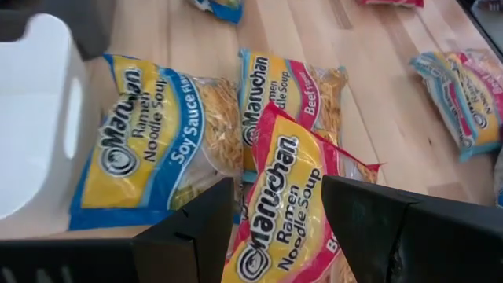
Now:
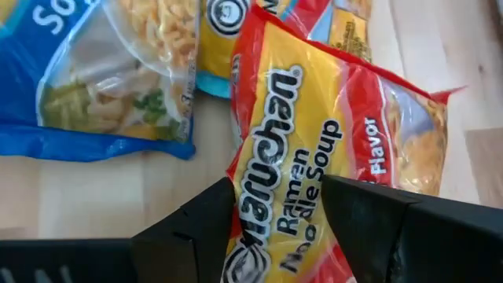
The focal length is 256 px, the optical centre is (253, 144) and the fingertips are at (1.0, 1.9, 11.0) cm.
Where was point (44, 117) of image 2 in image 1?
[171, 205]
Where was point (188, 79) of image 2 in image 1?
[240, 175]
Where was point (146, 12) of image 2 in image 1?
[219, 145]
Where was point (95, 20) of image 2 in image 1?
[197, 154]
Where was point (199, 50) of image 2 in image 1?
[243, 158]
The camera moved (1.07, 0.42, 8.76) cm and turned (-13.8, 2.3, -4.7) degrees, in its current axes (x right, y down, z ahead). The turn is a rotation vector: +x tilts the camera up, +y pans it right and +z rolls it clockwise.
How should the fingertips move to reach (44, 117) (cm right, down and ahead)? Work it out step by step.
Match in image 1: (171, 205)
Lens distortion: small
Corrected for the turn = (171, 205) rotated by (13.8, -2.3, 4.7) degrees = (159, 135)
Parallax in x = 159 - 44 = 115 px
Pixels from centre = 159 - 253 = -94 px
Depth = (focal length × move right - pixels from centre × move ahead) / parallax = (256 × 1.07 - (-94) × 8.76) / 115 = (273.92 - (-823.44)) / 115 = 1097.36 / 115 = 9.5 cm
Right of the camera ≈ -7.9 cm
Down from the camera ≈ -1.0 cm
Offset = (right, down, depth) - fingertips = (-7.9, -1.0, 9.5) - (1.0, 1.9, 11.0) = (-8.9, -2.9, -1.5) cm
Would the fingertips close on that exact spot? no
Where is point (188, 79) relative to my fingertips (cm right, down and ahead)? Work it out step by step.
Match in image 1: (240, 175)
Lens distortion: small
Corrected for the turn = (240, 175) rotated by (13.8, -2.3, 4.7) degrees = (230, 111)
Parallax in x = 230 - 188 = 42 px
Pixels from centre = 230 - 253 = -23 px
Depth = (focal length × move right - pixels from centre × move ahead) / parallax = (256 × 1.07 - (-23) × 8.76) / 42 = (273.92 - (-201.48)) / 42 = 475.4 / 42 = 11.3 cm
Right of the camera = (x - centre x) × depth / focal length = (188 - 253) × 11.3 / 256 = -2.9 cm
Down from the camera = (y - centre y) × depth / focal length = (79 - 144) × 11.3 / 256 = -2.9 cm
Offset = (right, down, depth) - fingertips = (-2.9, -2.9, 11.3) - (1.0, 1.9, 11.0) = (-3.9, -4.8, 0.3) cm
Would the fingertips close on that exact spot? no
